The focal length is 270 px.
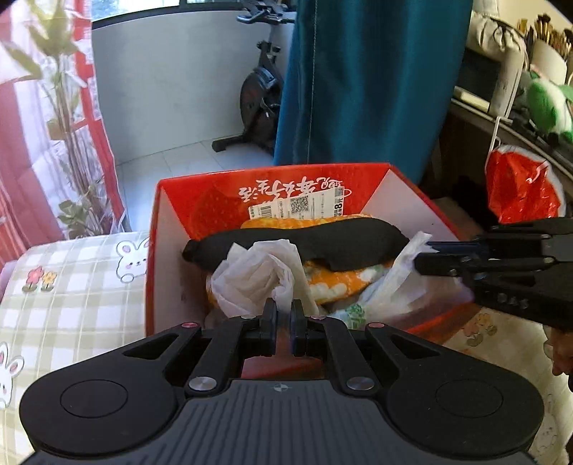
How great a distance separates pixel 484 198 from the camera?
0.65 metres

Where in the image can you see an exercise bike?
[258, 107]

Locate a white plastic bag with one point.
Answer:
(258,275)

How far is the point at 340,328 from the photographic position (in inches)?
3.56

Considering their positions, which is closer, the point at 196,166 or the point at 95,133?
the point at 95,133

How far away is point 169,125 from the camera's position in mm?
1605

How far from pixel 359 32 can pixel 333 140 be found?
0.580 ft

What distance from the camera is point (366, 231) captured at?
256 millimetres

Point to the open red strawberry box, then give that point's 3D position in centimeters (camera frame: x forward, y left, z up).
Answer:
(168, 229), at (25.1, 11.3, 1.2)

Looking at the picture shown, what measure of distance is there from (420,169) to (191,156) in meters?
1.54

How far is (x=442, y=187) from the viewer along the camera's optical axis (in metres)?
0.75

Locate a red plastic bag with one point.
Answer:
(519,190)

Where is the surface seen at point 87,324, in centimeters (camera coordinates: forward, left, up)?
(25.8, 24.4, -10.4)

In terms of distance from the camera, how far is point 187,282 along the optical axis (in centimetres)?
25.4

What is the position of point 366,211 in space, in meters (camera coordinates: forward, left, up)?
(0.370, -0.120, 0.043)

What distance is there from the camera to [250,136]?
1727 millimetres

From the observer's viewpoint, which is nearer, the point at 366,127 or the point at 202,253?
the point at 202,253

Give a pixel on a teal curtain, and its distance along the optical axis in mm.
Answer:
(365, 82), 324 mm

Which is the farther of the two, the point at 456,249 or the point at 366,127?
the point at 366,127

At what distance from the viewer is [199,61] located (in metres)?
1.39

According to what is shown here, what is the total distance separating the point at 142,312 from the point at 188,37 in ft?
5.69

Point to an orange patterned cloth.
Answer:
(333,283)

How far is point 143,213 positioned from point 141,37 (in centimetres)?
112.0
